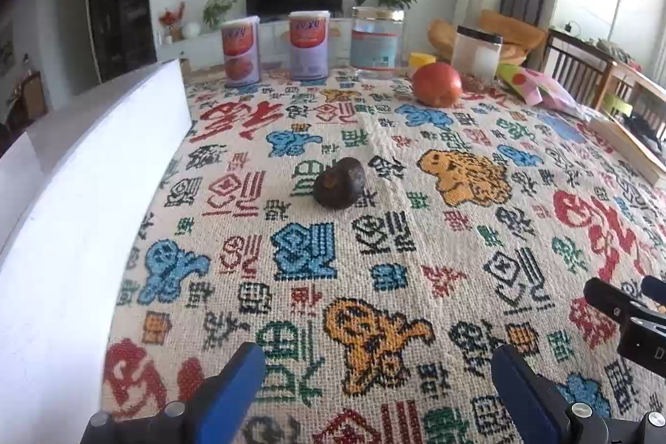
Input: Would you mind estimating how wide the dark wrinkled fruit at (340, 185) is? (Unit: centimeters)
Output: 4.1 centimeters
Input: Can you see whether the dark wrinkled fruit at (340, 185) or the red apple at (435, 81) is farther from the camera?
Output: The red apple
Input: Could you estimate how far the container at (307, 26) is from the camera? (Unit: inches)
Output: 13.4 inches
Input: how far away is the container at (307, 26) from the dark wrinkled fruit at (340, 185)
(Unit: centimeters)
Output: 33.4 centimeters
